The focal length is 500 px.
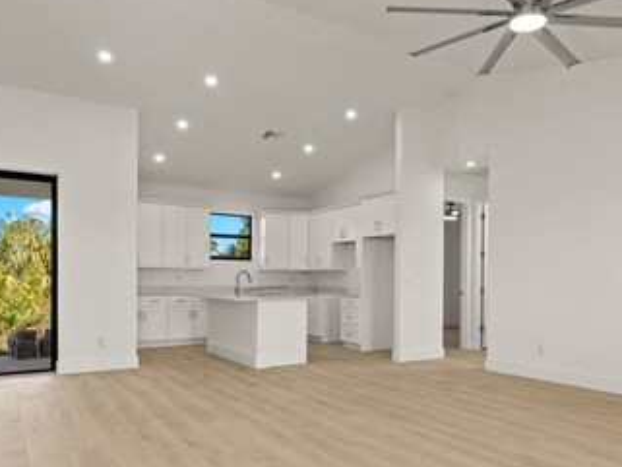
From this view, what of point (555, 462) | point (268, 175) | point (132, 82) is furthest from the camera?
point (268, 175)

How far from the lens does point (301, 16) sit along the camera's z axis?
5.25 meters

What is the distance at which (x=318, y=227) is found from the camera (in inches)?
365

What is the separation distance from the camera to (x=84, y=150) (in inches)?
257

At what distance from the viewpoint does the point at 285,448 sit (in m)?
3.21

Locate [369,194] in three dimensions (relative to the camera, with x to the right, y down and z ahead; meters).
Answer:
(1.04, -0.62, 8.70)

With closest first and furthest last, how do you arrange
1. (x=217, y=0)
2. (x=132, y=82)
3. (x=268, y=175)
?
(x=217, y=0), (x=132, y=82), (x=268, y=175)

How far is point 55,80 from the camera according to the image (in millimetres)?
6138

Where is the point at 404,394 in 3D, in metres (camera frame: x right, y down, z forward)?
(0.93, 1.60, 4.74)

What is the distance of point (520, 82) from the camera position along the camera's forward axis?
6.07m

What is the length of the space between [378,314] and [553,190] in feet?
11.5

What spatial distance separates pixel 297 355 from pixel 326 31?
12.7ft

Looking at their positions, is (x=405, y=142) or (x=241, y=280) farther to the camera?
(x=241, y=280)

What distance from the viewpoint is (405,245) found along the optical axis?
22.8ft

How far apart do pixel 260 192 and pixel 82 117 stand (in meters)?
3.73

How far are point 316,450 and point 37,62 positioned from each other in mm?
4997

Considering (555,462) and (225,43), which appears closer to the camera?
(555,462)

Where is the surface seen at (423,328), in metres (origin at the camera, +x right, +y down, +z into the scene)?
(1.64, 1.38, 6.99)

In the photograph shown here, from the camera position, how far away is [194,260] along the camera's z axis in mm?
8845

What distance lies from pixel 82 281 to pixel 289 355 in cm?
266

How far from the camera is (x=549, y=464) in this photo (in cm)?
279

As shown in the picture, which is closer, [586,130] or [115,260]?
[586,130]

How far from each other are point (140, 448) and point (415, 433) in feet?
6.19
